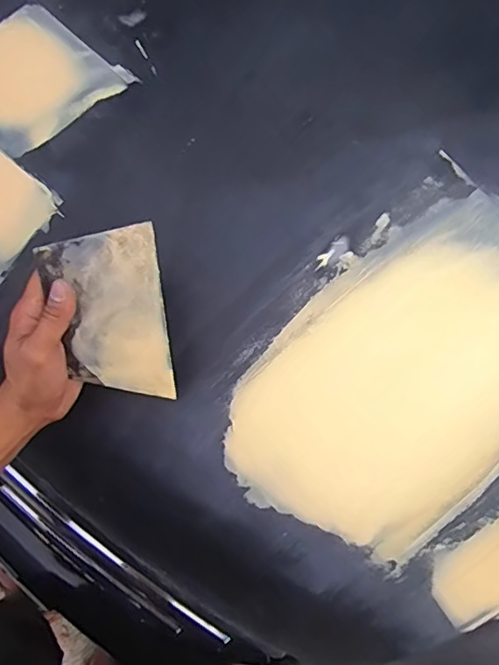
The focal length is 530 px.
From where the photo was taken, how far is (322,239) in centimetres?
48.4

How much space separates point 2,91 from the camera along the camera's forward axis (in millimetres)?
606

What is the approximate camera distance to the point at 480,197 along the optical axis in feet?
1.593

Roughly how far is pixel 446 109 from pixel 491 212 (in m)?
0.109

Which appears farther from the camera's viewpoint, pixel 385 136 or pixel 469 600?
pixel 385 136

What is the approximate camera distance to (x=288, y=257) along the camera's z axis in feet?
1.591

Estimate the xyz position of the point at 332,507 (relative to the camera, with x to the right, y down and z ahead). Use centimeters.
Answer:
(7.1, 15.0, 45.9)

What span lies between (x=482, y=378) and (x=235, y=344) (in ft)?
0.714

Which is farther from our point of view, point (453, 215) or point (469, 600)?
point (453, 215)

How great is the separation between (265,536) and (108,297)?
245 millimetres

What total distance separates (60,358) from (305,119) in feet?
1.036

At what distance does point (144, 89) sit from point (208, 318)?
0.786 feet

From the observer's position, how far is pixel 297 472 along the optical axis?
46.5cm

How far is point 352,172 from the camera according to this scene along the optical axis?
496mm

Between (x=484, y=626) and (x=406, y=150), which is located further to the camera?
(x=406, y=150)

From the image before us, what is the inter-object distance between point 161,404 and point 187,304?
0.094 meters

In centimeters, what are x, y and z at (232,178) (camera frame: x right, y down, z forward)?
(-1.6, -14.7, 50.7)

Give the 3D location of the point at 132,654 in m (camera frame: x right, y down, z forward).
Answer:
(-0.161, 0.444, 0.737)

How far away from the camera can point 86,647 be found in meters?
1.292

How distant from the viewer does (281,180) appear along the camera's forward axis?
0.503m

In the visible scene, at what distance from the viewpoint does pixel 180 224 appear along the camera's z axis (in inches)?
19.86
